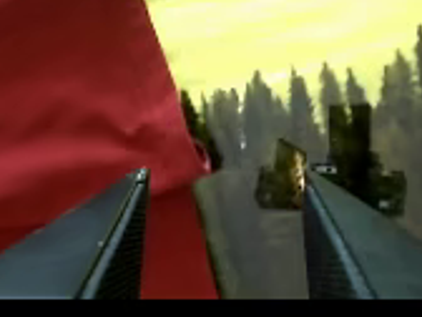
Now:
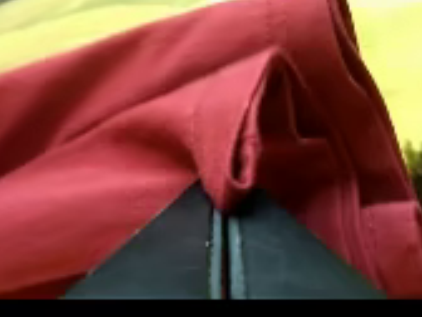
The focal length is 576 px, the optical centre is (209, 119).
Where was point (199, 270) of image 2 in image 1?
on the gripper
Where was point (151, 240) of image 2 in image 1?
on the gripper
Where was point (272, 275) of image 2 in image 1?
on the gripper
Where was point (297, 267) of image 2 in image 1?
on the gripper
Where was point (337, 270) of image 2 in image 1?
on the gripper
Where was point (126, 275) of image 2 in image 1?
on the gripper
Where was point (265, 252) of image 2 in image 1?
on the gripper
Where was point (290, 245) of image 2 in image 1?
on the gripper
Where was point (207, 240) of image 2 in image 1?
on the gripper
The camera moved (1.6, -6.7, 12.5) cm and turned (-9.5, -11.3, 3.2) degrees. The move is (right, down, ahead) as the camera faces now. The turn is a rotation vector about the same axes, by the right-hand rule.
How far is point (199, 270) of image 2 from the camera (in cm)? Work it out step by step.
In image 1: it moves with the camera, so can't triangulate
Estimated depth ≈ 10.8 cm
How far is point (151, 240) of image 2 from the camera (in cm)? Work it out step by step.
In image 1: it moves with the camera, so can't triangulate
Estimated depth ≈ 11.8 cm
